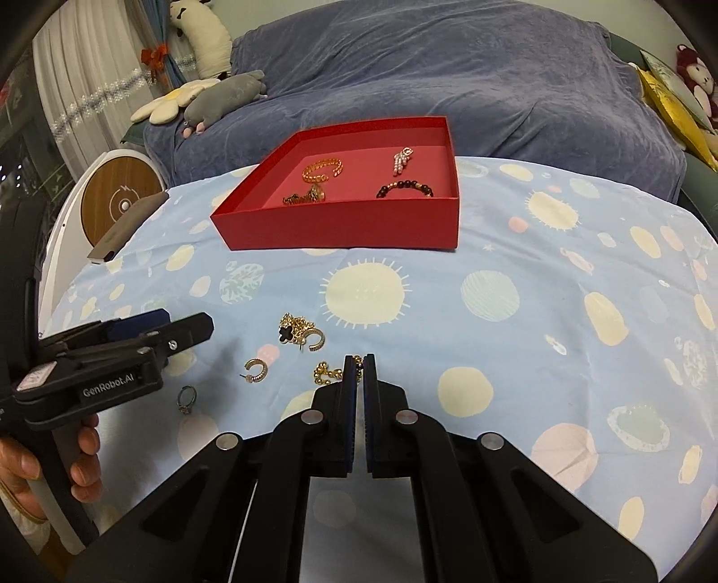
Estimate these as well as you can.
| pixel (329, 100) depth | 74 cm |
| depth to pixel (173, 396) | 18 cm |
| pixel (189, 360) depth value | 20 cm |
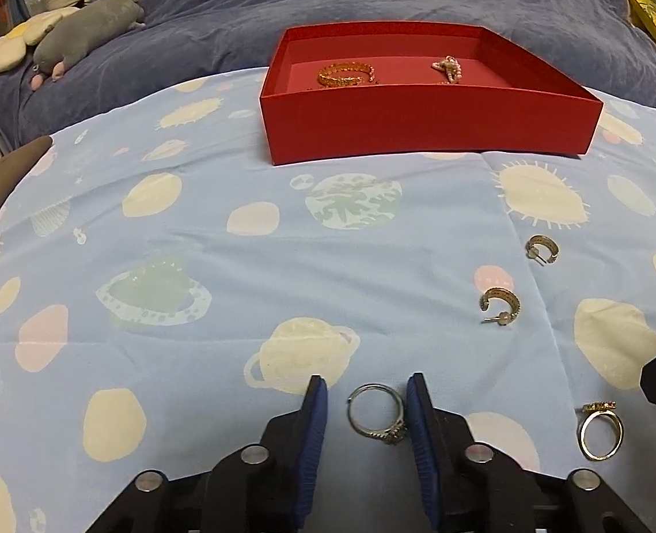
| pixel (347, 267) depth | 16 cm |
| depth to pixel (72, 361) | 14 cm |
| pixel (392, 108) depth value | 20 cm |
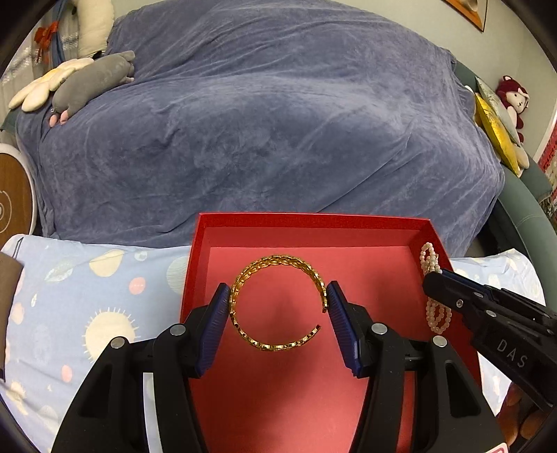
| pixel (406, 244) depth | 23 cm |
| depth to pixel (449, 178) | 58 cm |
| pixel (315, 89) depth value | 56 cm |
